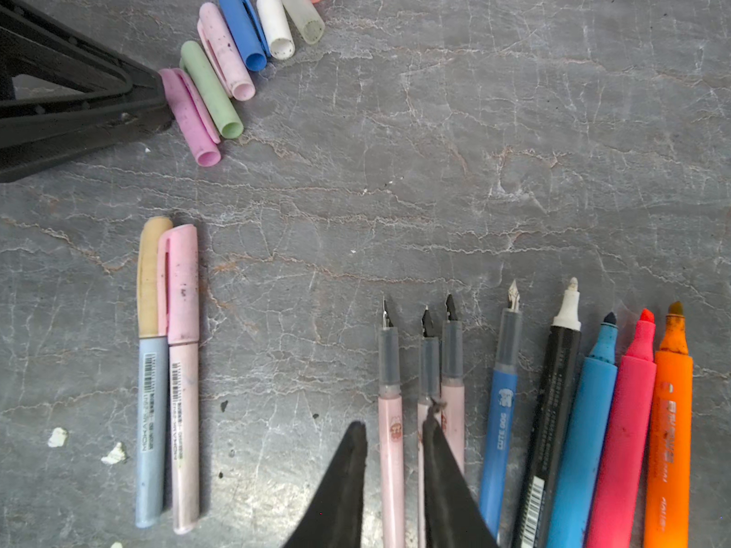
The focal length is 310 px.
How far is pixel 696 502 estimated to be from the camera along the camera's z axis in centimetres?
14.8

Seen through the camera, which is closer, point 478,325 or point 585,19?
point 478,325

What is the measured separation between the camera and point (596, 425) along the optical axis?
0.469 feet

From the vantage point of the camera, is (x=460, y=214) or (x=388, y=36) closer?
(x=460, y=214)

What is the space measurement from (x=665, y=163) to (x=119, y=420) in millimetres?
338

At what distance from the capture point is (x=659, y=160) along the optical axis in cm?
17.7

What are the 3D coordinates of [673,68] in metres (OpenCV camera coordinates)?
(0.206, -0.128, 0.187)

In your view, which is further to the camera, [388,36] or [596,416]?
[388,36]

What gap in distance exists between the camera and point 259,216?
7.19 inches

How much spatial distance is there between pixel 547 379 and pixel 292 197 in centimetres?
16.6

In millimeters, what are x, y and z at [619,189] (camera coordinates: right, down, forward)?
(155, -48, 176)

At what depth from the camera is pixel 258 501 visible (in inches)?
6.22

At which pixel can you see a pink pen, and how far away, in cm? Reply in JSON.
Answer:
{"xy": [391, 403], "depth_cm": 15.4}

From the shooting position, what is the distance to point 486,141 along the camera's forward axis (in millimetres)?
185

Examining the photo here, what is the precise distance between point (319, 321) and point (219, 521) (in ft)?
0.327

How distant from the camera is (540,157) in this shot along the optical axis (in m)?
0.181

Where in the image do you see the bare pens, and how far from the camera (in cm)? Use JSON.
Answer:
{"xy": [503, 403], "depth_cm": 15.1}

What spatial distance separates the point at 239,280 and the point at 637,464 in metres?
0.217

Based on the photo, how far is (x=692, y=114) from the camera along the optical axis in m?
0.181
